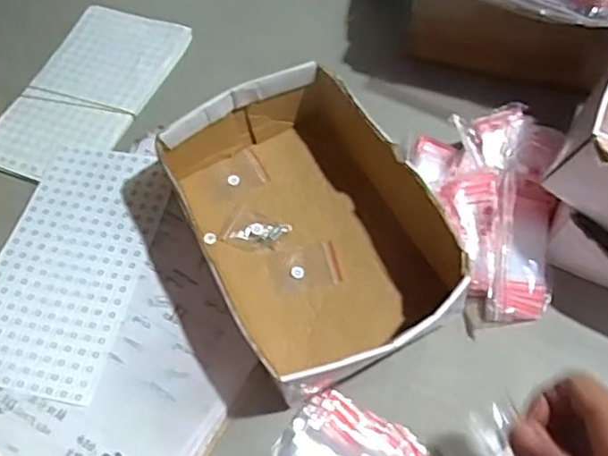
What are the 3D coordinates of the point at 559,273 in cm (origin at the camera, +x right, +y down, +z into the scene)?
(20.4, 3.6, 51.7)

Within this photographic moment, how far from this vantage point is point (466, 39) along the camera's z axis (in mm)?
630

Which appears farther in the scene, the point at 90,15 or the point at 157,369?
the point at 90,15

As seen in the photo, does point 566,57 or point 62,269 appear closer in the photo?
point 62,269

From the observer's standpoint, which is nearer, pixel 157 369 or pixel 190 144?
pixel 157 369

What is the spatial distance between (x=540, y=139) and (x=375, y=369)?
0.24m

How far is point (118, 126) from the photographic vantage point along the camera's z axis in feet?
1.98

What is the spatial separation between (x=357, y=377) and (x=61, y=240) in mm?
270

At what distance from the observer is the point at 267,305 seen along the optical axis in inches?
19.78

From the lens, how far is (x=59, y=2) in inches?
27.57

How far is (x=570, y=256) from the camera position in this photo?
0.50 m

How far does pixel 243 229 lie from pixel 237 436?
16.5 centimetres

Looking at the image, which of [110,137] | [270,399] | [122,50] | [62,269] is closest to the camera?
[270,399]

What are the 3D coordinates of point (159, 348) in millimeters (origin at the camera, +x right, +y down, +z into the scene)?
(-111, 93, 489)

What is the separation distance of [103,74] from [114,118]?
2.40 inches

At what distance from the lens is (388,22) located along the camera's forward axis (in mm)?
667

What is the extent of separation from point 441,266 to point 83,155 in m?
0.33

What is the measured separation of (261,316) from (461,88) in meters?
0.33

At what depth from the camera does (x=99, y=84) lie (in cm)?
63.4

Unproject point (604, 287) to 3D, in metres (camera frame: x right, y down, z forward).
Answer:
(0.236, 0.047, 0.509)

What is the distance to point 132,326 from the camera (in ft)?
1.63

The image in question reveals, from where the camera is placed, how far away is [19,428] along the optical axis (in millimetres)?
451

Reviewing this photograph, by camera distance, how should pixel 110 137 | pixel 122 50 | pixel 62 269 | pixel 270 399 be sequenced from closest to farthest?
pixel 270 399, pixel 62 269, pixel 110 137, pixel 122 50
